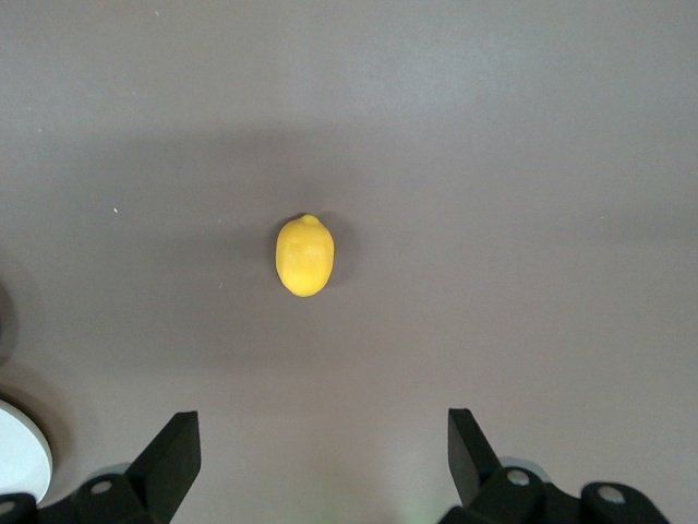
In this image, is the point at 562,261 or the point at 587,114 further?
the point at 562,261

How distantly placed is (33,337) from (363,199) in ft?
1.492

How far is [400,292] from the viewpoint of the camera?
1.692 ft

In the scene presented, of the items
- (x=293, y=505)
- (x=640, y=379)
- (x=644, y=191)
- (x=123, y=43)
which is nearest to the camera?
(x=123, y=43)

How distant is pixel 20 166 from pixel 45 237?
0.268ft

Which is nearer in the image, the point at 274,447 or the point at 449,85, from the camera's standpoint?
the point at 449,85

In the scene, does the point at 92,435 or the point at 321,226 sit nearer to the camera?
the point at 321,226

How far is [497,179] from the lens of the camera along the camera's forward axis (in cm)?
46.9

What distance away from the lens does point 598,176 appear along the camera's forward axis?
1.536 ft

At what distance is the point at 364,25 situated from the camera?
416mm

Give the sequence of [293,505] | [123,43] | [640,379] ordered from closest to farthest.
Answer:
[123,43] < [640,379] < [293,505]

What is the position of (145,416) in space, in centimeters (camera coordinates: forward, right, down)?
(57.6, -28.4, 21.0)

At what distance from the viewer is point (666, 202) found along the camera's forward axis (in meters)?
0.479

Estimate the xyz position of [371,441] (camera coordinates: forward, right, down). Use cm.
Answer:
(59.3, 2.8, 25.1)

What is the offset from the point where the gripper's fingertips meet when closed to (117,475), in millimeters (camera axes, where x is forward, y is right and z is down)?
(-56, -50, -5)

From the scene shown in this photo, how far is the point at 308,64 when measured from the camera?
1.405 ft

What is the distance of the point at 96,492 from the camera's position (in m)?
0.101

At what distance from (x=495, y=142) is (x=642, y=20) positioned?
0.177 meters

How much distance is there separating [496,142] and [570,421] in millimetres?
403

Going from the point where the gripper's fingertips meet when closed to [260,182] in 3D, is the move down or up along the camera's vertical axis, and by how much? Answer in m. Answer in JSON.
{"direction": "up", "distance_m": 0.150}

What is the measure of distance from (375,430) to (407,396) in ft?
0.231

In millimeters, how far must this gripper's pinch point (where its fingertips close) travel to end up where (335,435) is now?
462

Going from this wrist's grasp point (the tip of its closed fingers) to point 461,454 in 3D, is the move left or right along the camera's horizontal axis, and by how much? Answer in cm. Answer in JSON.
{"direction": "right", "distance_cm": 4.5}

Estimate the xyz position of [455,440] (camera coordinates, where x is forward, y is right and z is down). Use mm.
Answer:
(138, 34, 58)

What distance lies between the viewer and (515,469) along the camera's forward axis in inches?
4.24

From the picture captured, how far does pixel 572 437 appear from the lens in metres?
0.594

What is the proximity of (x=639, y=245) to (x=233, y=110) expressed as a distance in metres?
0.489
